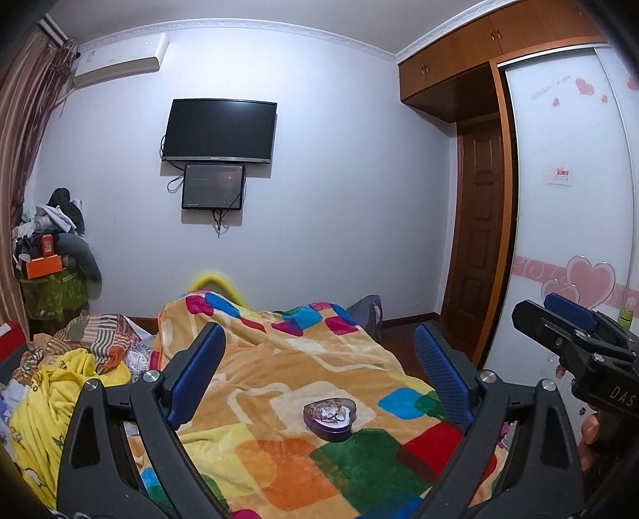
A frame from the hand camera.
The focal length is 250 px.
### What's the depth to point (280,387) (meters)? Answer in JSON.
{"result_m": 0.48}

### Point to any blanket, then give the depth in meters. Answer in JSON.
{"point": [287, 371], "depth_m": 0.52}

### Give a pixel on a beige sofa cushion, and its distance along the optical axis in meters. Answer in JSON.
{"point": null, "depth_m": null}

